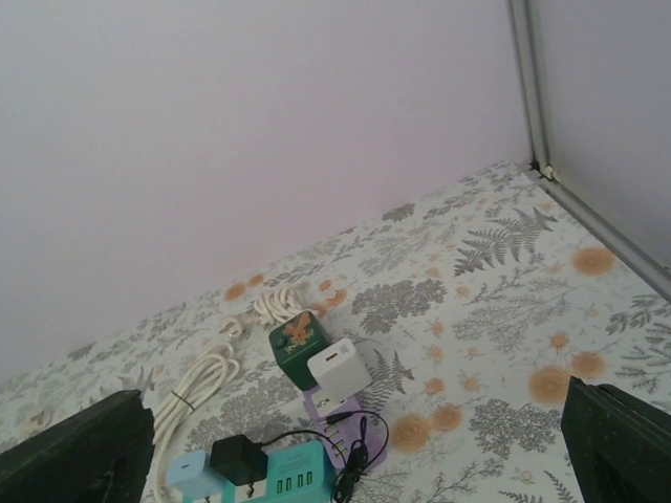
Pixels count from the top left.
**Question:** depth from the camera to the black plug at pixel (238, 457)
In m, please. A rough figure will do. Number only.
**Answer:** 0.42

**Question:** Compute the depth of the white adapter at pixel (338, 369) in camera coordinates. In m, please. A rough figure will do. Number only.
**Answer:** 0.45

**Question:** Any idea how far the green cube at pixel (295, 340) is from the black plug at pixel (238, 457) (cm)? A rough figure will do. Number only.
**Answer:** 12

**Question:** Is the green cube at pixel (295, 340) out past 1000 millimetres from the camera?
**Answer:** nope

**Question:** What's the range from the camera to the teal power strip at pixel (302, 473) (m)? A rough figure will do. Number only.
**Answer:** 0.43

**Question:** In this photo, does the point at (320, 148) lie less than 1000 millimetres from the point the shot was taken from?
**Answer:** yep

